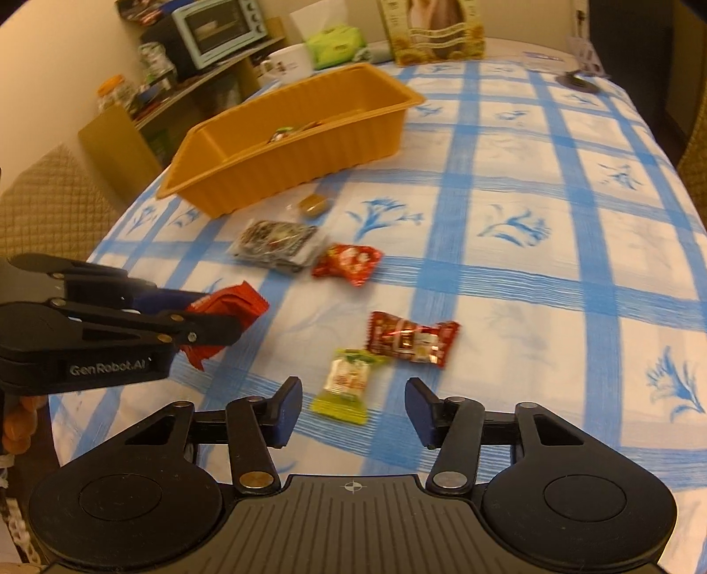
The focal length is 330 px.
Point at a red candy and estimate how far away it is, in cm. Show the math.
Position in the image: (398, 337)
Opposite edges: (368, 328), (450, 345)
Apparent size = √((450 - 368)² + (345 - 328)²) = 84 px
Actual size ≈ 4.9 cm
Distance = focal length × actual size / apparent size = 330 × 4.9 / 84 = 19.3 cm
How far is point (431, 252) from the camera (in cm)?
23.2
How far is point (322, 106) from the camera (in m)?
0.40
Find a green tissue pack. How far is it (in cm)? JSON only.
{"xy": [332, 47], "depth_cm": 58.6}
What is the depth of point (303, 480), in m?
0.06
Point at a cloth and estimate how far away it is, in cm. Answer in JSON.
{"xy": [529, 214], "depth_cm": 23.2}
